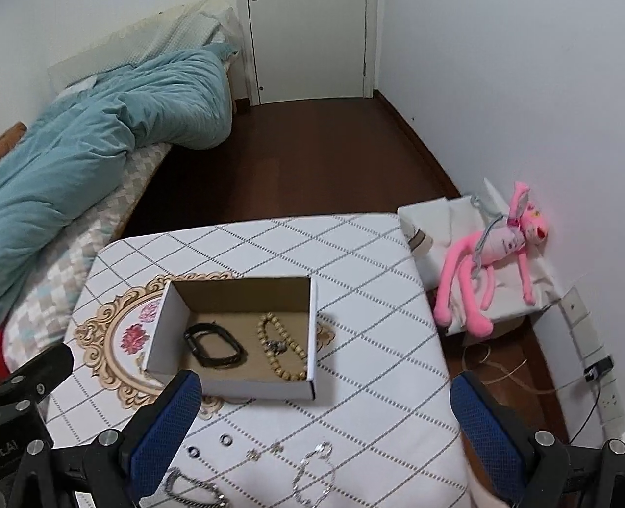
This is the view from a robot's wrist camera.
Question: Which one is deeper in the image, the open cardboard box located at [312, 331] or the pink plush toy located at [489, 258]?
[A] the open cardboard box
[B] the pink plush toy
Answer: B

Question: Which one is deeper in the image, the black wristband located at [213, 344] or the door located at [308, 27]?
[A] the door
[B] the black wristband
Answer: A

Question: Which one is deeper in the image, point [459, 338] or point [235, 230]?
[A] point [459, 338]
[B] point [235, 230]
Answer: A

Question: Which one is deeper in the image, point [419, 173] or point [304, 84]?
[A] point [419, 173]
[B] point [304, 84]
Answer: B

Question: Which one is deeper in the image, point [500, 163] or point [101, 300]?
[A] point [500, 163]
[B] point [101, 300]
Answer: A

Question: Quick one: depth of point [102, 327]?
[A] 38 cm
[B] 64 cm
[C] 22 cm
[D] 13 cm
Answer: A

